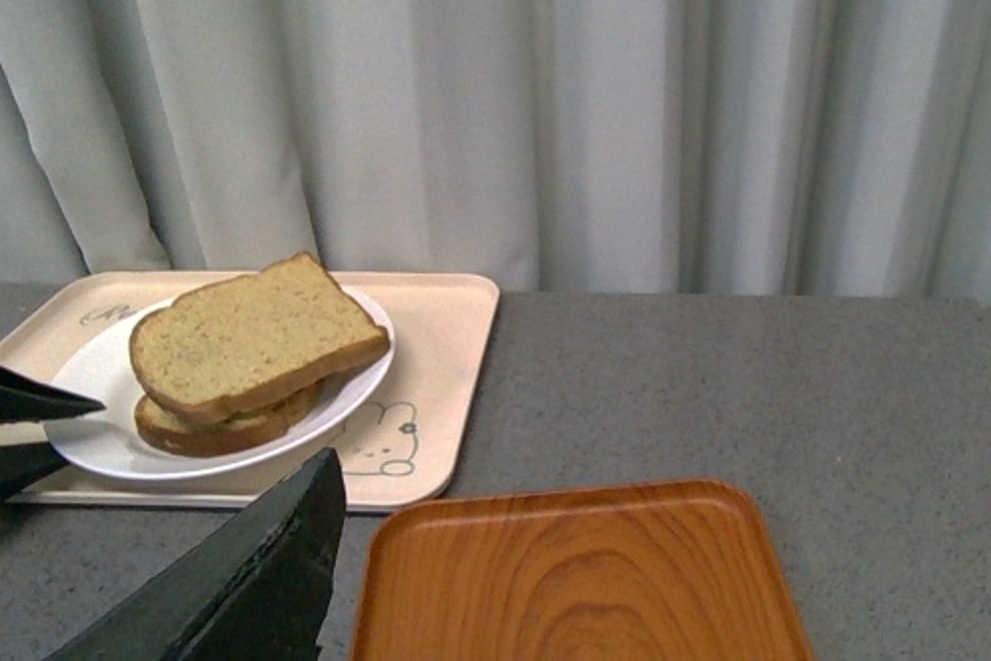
**Would a 24 cm advance of the TCP along its approach vector fall short of the orange wood-grain tray located at (x=618, y=620)? Return JSON.**
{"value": false}

**Please say distance from gripper finger tip until the squarish tan speckled bread slice located at (x=236, y=344). Answer in centimeters. Return JSON.**
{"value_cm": 44.8}

